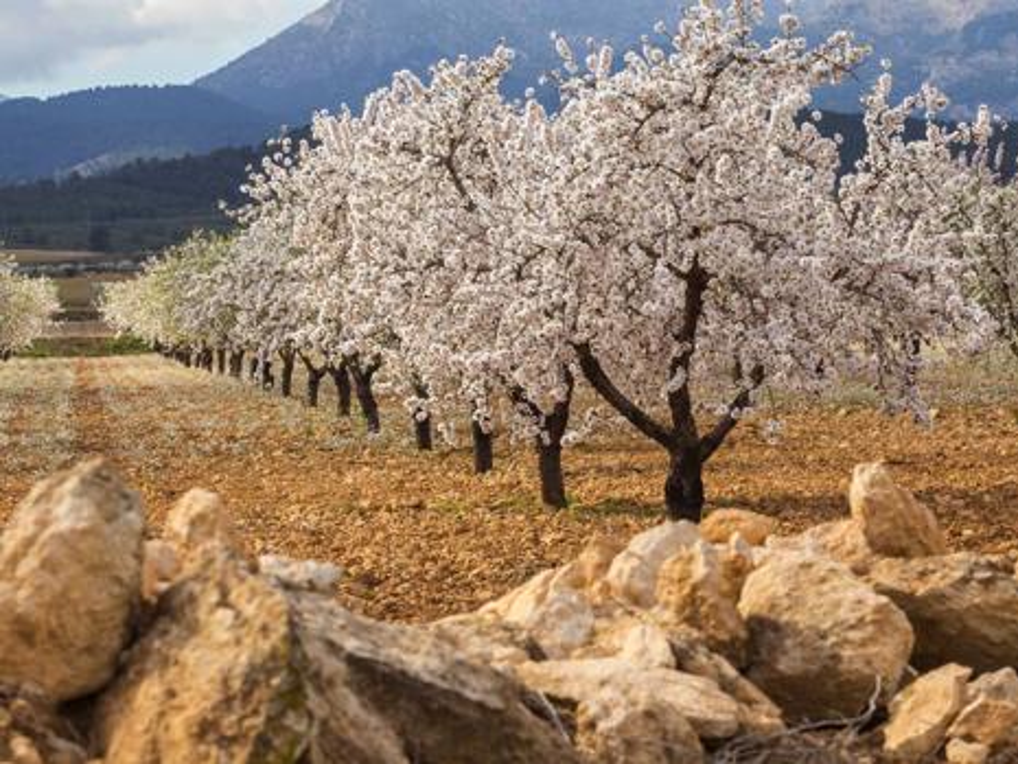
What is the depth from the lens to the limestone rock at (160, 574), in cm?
628.1
